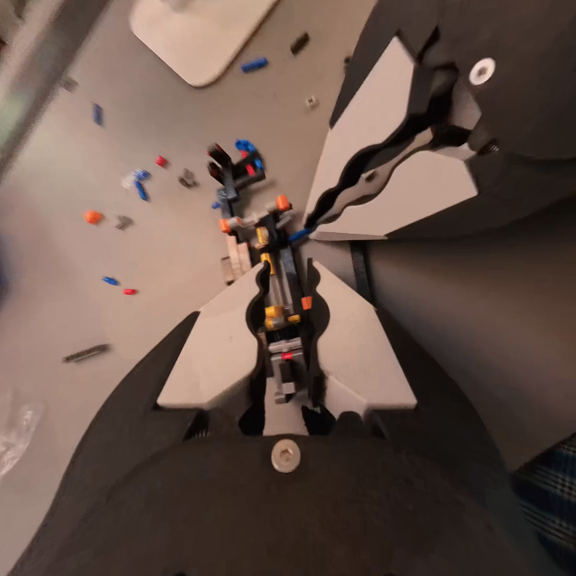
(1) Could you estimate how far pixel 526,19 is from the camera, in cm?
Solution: 6.1 centimeters.
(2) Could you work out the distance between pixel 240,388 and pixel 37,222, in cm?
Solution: 39.8 centimeters.
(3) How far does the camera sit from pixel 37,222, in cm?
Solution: 30.4 centimeters.
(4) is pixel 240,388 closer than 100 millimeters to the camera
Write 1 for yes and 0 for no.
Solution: 1
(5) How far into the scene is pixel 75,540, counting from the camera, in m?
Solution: 0.039 meters.
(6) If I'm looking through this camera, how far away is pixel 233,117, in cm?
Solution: 21.4 centimeters.
